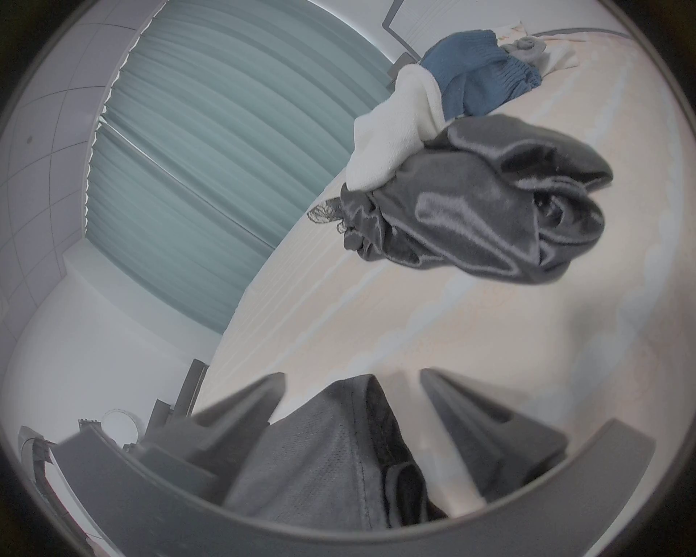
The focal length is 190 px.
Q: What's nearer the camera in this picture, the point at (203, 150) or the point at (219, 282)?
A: The point at (203, 150)
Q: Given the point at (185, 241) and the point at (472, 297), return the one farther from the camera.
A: The point at (185, 241)
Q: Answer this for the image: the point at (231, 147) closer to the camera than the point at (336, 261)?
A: Nope
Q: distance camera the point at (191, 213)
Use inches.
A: Around 51.1 inches
